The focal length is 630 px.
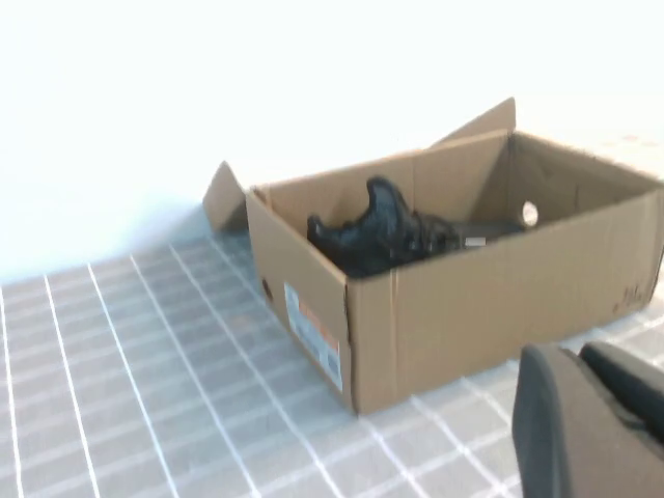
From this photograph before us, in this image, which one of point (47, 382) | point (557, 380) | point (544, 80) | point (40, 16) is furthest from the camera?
point (544, 80)

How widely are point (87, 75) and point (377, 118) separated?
365 mm

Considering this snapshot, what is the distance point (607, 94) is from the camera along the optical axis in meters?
1.025

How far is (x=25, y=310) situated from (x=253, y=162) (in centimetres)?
31.0

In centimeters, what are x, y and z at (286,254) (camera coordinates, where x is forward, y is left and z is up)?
(52.7, 3.5, 0.7)

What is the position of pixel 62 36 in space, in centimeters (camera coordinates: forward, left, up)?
(63.3, 26.5, 22.6)

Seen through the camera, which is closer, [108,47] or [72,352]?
[72,352]

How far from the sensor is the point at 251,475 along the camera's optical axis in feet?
1.462

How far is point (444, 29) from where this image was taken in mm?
833

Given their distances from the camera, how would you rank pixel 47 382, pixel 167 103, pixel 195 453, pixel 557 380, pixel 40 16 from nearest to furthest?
pixel 557 380, pixel 195 453, pixel 47 382, pixel 40 16, pixel 167 103

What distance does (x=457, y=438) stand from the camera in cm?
46.3

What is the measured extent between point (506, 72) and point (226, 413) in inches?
25.97

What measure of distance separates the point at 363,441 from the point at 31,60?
49.0cm

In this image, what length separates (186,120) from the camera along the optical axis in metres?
0.727

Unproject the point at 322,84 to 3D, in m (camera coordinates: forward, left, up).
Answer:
(0.785, 0.008, 0.222)

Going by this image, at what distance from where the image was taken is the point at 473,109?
2.993 feet

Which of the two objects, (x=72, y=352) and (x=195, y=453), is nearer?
(x=195, y=453)

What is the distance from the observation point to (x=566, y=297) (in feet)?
1.740

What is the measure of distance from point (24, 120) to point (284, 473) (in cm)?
45.6

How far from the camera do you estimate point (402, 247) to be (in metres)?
0.585

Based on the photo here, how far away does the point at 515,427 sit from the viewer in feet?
0.386

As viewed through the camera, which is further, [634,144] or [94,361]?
[634,144]

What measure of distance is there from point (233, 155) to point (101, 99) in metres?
0.165
